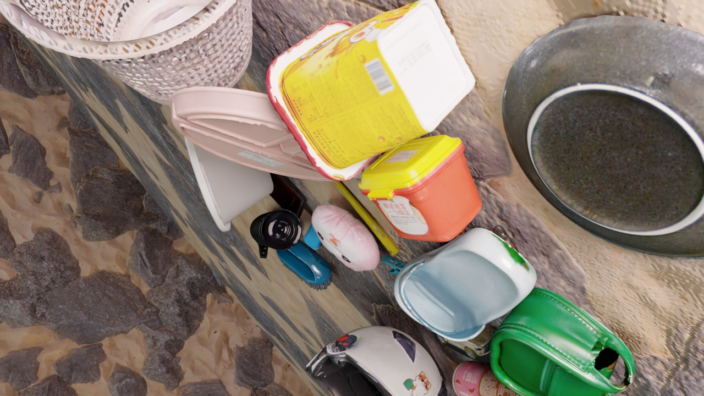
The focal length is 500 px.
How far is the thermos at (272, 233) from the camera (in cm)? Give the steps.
Edges: (253, 238), (300, 220)
True span parallel to the image plane: about 9.4 cm
Span in pixels = sqrt((300 - 253)^2 + (238 - 220)^2) = 50 px
Depth = focal length * true span / span in pixels = 500 * 9.4 / 50 = 94.0 cm
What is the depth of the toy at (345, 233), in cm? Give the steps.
Edges: (314, 209), (377, 265)
True span parallel to the image plane: about 12.5 cm
Span in pixels = sqrt((377 - 314)^2 + (265 - 209)^2) = 84 px
Depth = focal length * true span / span in pixels = 500 * 12.5 / 84 = 74.4 cm
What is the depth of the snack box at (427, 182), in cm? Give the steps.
Edges: (358, 187), (476, 187)
True span parallel to the image plane: about 10.7 cm
Span in pixels = 476 - 358 = 118 px
Depth = focal length * true span / span in pixels = 500 * 10.7 / 118 = 45.3 cm
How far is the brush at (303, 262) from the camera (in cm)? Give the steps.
Edges: (279, 250), (325, 289)
True span parallel to the image plane: about 11.6 cm
Span in pixels = sqrt((325 - 279)^2 + (289 - 250)^2) = 60 px
Depth = focal length * true span / span in pixels = 500 * 11.6 / 60 = 96.7 cm
